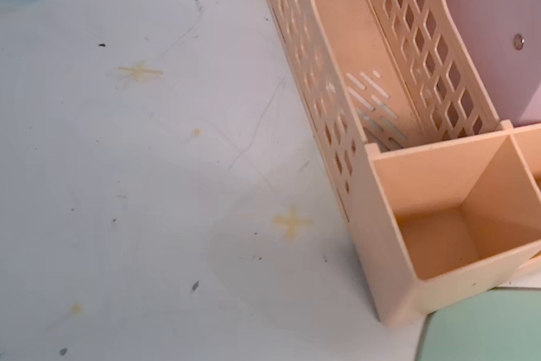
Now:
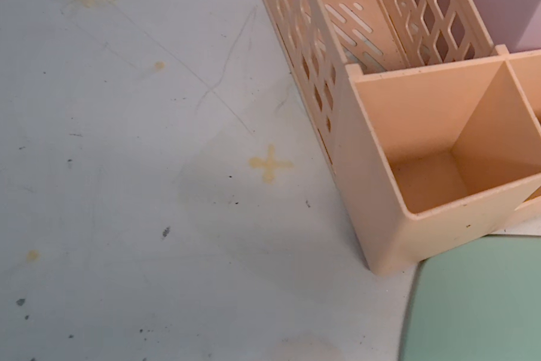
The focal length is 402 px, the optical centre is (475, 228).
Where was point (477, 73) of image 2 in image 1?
[483, 146]
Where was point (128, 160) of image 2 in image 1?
[166, 219]
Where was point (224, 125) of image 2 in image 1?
[252, 185]
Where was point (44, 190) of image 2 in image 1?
[91, 247]
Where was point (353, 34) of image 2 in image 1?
[372, 99]
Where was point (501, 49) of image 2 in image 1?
[505, 124]
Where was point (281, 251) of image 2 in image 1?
[299, 304]
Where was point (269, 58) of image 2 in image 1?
[295, 123]
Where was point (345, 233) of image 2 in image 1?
[359, 286]
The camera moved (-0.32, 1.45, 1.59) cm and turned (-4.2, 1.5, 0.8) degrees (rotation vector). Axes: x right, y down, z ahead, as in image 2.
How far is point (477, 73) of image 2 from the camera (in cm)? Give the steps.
Same point in image 1: (483, 146)
Lens distortion: small, but non-square pixels can throw off triangulation
Estimated depth ≈ 20.9 cm
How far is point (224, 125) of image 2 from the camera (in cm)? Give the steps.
Same point in image 1: (252, 185)
Lens distortion: small, but non-square pixels can throw off triangulation
Estimated depth ≈ 24.1 cm
